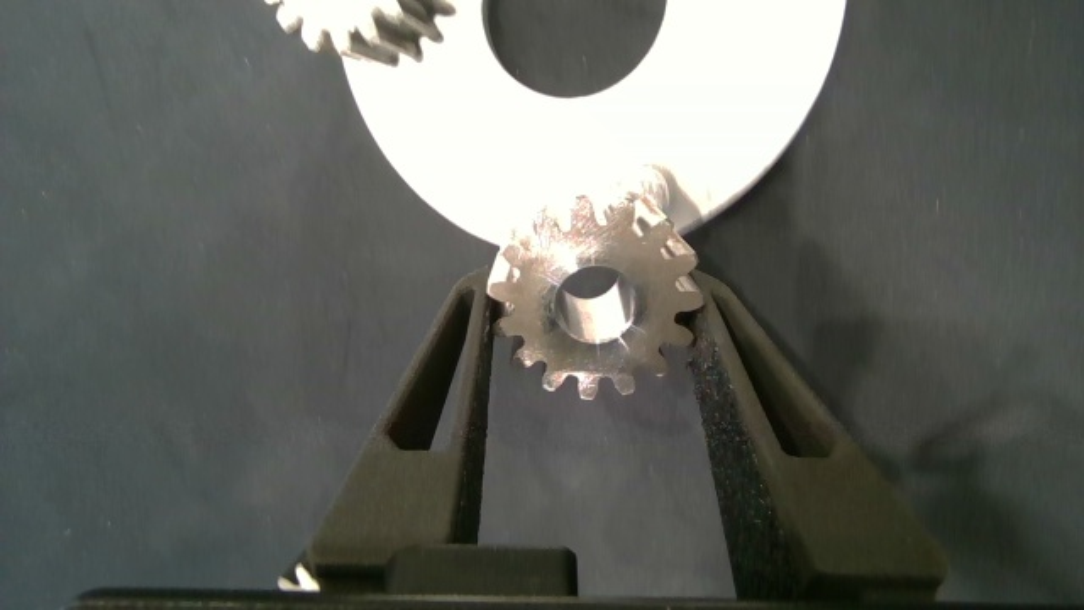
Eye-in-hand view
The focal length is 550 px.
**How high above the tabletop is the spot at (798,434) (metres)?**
0.09

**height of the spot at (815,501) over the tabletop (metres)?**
0.11

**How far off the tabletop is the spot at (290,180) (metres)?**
0.00

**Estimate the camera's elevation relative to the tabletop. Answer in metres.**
0.17

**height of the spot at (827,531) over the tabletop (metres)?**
0.11

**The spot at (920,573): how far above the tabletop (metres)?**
0.11

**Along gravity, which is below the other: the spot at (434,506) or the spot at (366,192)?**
spot at (366,192)

